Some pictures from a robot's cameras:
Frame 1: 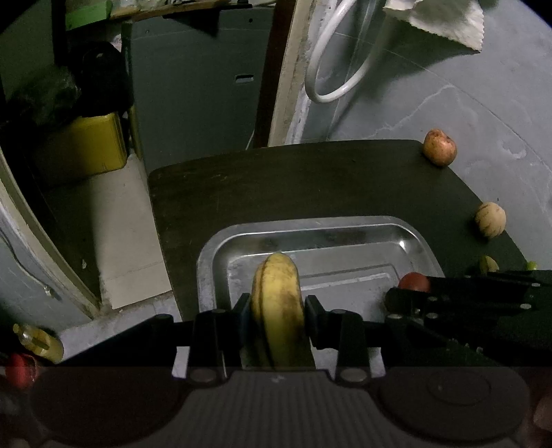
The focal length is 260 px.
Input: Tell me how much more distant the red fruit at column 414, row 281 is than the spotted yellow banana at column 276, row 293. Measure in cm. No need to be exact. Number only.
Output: 3
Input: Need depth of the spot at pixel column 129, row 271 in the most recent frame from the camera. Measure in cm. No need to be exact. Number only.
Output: 92
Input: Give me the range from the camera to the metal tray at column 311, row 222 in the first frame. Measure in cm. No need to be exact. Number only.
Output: 21
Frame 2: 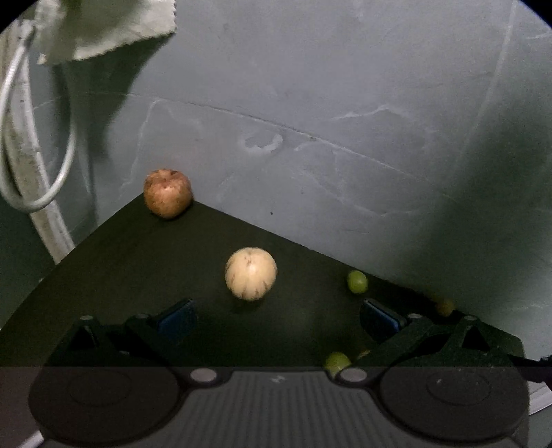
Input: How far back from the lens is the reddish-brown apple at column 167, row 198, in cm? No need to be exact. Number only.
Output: 28
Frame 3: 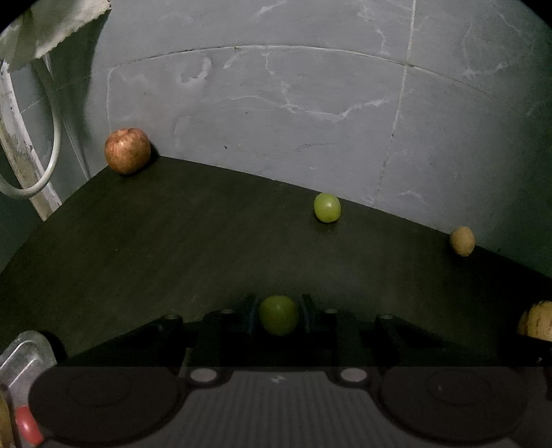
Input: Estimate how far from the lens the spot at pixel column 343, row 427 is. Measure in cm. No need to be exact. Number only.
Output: 4
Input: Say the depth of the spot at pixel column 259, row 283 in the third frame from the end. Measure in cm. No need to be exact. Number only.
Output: 15
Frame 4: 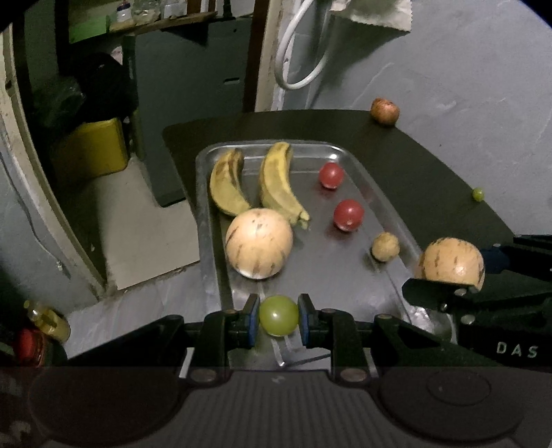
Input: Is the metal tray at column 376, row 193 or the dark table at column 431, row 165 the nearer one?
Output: metal tray
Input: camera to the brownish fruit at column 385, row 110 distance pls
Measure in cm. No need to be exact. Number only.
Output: 45
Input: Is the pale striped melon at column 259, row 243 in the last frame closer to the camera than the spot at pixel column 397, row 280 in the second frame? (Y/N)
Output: Y.
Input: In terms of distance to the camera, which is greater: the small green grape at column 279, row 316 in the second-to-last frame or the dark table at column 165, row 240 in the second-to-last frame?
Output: dark table
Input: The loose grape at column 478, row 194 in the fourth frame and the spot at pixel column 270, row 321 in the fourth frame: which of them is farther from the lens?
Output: loose grape at column 478, row 194 in the fourth frame
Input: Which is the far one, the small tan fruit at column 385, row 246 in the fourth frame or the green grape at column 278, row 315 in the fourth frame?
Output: small tan fruit
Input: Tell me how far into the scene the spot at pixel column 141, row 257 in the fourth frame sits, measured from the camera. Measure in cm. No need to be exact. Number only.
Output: 101
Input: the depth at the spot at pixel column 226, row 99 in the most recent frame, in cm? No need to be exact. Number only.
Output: 99
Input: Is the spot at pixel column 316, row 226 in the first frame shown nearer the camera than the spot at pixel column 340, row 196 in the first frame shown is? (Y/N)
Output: Y.
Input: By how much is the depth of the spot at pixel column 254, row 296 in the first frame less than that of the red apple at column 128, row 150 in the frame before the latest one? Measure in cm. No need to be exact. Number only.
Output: 11
